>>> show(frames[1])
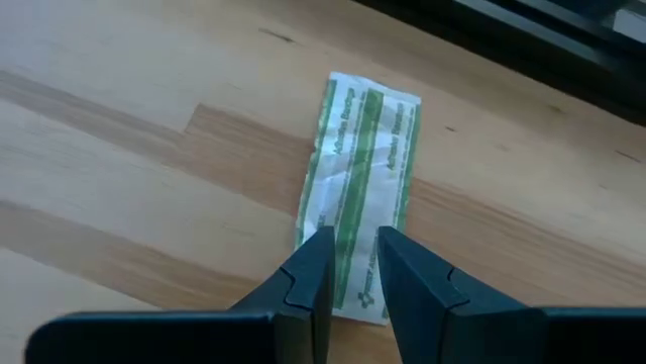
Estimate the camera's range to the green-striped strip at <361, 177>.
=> Approx. 12.7 cm
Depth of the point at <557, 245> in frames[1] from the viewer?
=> Approx. 13.5 cm
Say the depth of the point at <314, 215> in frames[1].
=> Approx. 12.2 cm
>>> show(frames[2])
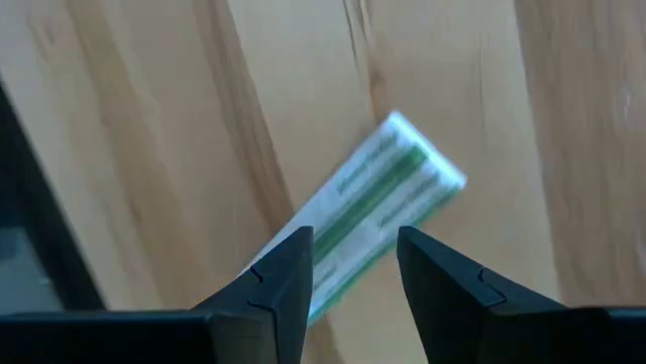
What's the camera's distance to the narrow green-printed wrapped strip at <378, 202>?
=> Approx. 12.2 cm
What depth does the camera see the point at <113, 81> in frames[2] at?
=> Approx. 12.3 cm
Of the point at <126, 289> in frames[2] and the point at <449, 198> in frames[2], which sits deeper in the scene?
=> The point at <126, 289> in frames[2]
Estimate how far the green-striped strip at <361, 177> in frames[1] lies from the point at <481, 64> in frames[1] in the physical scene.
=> Approx. 8.1 cm
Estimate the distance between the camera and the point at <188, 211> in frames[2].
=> Approx. 13.3 cm
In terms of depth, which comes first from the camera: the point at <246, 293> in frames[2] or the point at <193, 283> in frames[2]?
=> The point at <246, 293> in frames[2]
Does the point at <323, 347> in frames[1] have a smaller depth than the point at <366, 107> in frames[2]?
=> Yep
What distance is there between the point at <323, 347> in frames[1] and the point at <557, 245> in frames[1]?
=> Approx. 11.3 cm
